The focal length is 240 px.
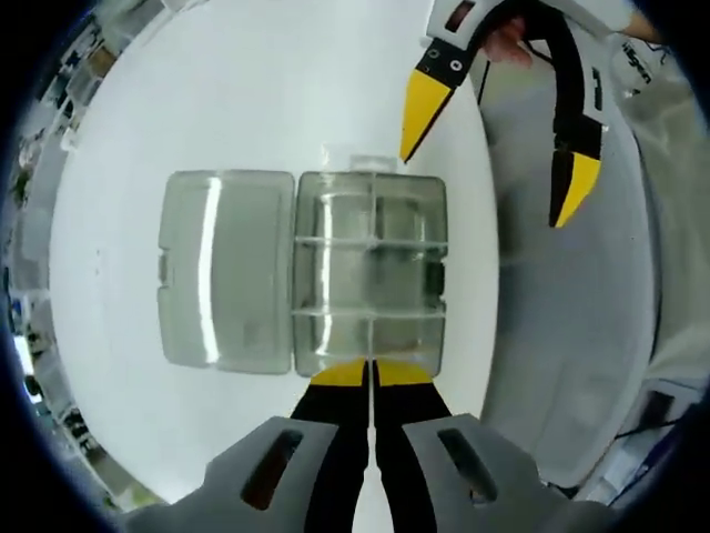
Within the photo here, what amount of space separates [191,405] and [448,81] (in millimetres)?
406

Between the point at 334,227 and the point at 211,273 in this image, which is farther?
the point at 334,227

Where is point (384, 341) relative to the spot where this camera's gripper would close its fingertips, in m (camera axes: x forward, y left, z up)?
(0.090, -0.021, -0.028)

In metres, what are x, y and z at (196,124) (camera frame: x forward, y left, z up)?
(0.219, 0.227, 0.180)

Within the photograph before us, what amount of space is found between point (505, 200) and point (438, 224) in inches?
5.03

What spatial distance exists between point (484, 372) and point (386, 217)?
0.662ft

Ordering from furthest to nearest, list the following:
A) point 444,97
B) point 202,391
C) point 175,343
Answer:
point 202,391 > point 175,343 > point 444,97

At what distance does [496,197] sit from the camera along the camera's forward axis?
0.245m

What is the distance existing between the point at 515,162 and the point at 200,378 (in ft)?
1.499

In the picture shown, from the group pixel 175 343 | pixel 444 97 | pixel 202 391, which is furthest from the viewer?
pixel 202 391

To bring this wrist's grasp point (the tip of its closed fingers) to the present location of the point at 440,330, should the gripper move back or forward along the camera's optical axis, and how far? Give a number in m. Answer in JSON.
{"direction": "forward", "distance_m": 0.049}

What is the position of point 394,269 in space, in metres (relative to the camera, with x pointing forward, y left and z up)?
(0.218, -0.027, -0.010)

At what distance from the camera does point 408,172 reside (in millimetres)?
225

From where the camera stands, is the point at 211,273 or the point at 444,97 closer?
the point at 444,97

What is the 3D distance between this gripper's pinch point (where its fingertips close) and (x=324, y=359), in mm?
85

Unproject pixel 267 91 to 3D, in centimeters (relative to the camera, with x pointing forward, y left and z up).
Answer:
(22.4, 12.2, 21.0)

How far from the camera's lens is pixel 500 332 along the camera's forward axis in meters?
0.240

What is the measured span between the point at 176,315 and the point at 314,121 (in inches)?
9.28

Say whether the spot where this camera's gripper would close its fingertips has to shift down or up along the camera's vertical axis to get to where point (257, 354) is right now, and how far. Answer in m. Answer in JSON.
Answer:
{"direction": "down", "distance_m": 0.029}

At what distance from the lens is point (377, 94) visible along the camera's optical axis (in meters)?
0.228

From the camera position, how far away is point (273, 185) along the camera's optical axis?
7.07 inches

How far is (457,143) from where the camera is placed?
0.749ft

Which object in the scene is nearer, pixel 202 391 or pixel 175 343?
pixel 175 343

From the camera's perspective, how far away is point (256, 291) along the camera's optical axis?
6.87 inches

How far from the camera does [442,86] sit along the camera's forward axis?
0.283 feet

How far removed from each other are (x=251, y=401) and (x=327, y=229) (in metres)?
0.209

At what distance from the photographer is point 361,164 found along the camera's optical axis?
7.00 inches
